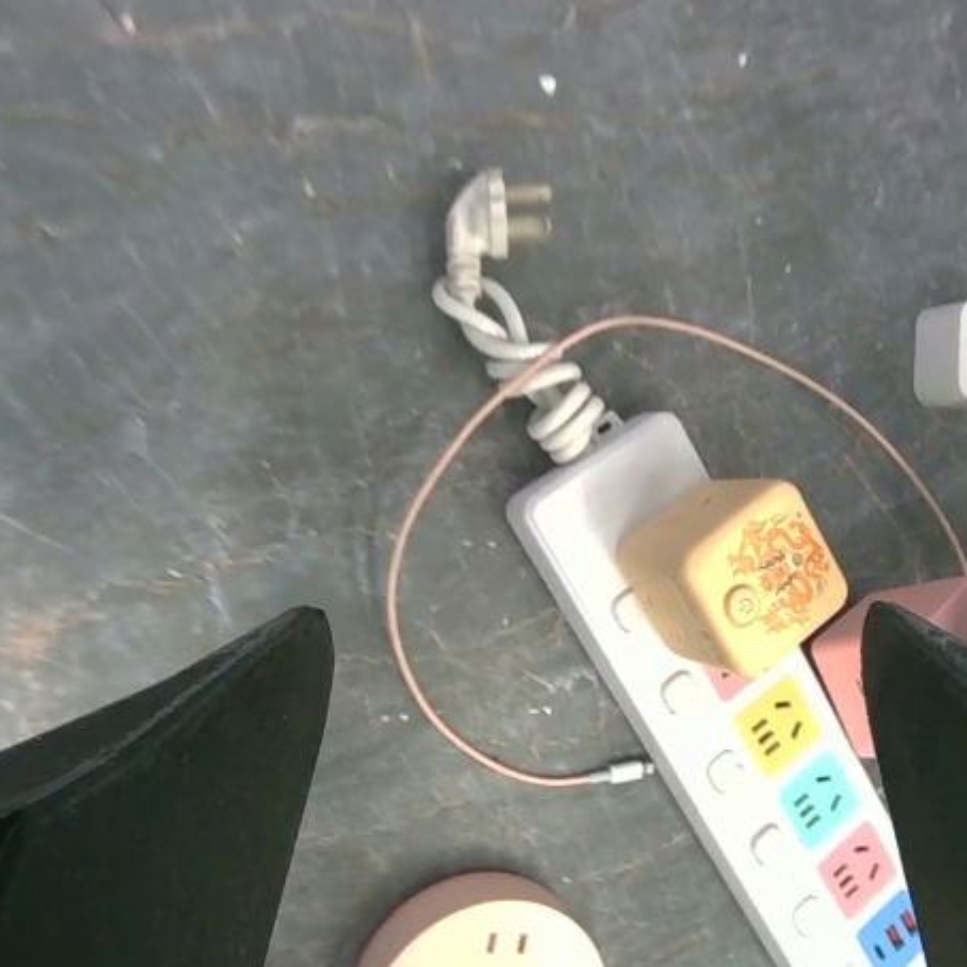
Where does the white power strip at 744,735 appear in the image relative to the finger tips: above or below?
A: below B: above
A

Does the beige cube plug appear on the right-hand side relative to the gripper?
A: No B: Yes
B

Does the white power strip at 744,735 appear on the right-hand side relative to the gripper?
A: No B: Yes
B

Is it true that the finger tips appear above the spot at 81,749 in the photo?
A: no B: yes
B

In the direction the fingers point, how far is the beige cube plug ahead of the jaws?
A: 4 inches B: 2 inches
A

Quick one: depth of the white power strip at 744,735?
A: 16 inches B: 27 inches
A

